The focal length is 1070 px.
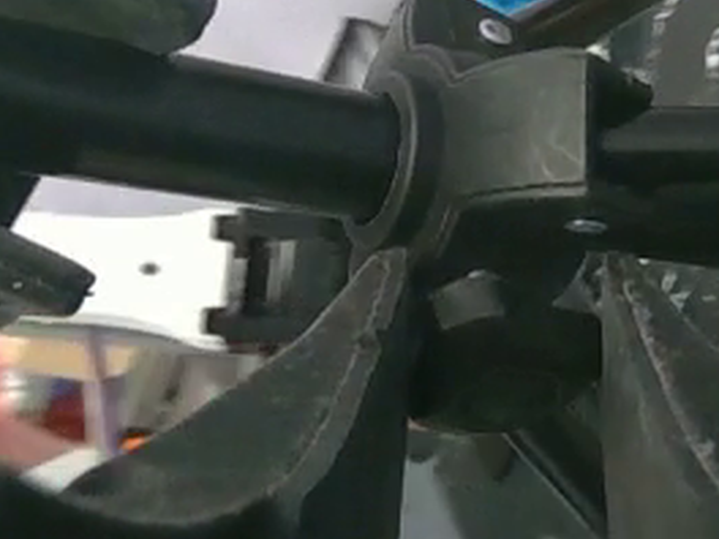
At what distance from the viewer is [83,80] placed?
0.137 m

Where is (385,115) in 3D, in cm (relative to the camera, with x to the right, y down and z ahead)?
(0.4, -2.2, 15.5)

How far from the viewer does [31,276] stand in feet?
0.399

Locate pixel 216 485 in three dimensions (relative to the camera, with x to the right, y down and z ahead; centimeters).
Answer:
(-0.9, 1.4, 7.6)

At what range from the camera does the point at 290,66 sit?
848 mm

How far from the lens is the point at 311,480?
0.251ft

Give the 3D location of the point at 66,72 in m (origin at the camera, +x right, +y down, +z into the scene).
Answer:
(-0.036, -0.025, 0.136)

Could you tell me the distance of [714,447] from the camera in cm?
8.0

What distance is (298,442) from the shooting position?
8.6cm

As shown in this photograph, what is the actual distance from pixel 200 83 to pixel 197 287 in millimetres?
401

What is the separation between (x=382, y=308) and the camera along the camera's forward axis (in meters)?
0.123

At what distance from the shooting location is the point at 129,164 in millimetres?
142

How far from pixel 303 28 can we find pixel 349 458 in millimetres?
771

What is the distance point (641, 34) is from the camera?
514mm

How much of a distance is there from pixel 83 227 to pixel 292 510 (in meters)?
0.491

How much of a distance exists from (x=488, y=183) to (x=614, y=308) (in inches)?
1.45
